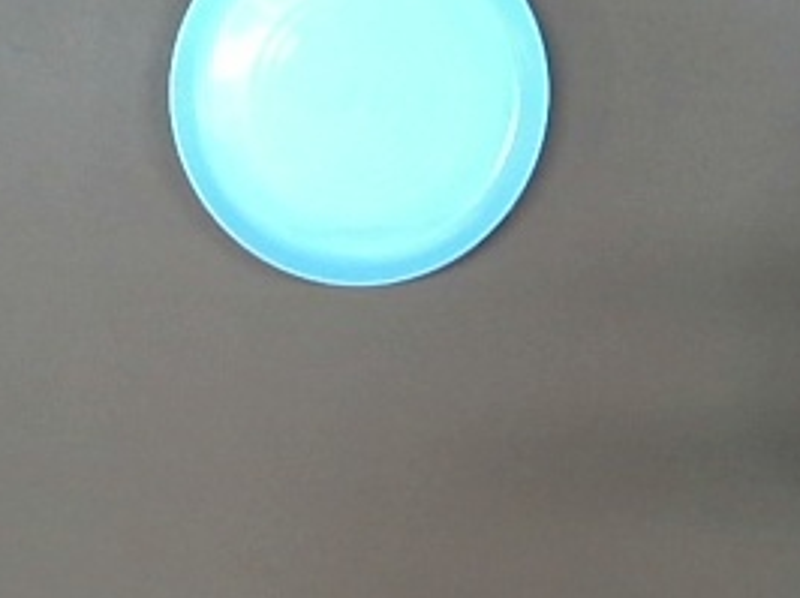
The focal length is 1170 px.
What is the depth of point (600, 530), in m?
0.622
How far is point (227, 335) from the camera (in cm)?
61.1
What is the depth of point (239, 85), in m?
0.579
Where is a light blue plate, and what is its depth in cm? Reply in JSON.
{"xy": [362, 85], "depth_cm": 57.8}
